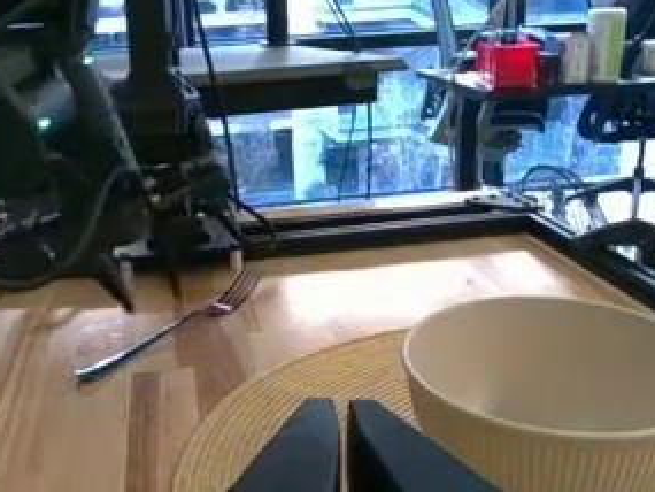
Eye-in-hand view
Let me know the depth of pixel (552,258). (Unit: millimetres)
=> 718 millimetres
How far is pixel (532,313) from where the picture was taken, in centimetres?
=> 43.0 centimetres
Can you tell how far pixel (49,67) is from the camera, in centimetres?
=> 45.9 centimetres
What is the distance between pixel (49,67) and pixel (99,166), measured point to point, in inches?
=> 2.8 inches
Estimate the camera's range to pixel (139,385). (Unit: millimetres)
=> 498 millimetres
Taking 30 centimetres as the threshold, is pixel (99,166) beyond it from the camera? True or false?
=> true
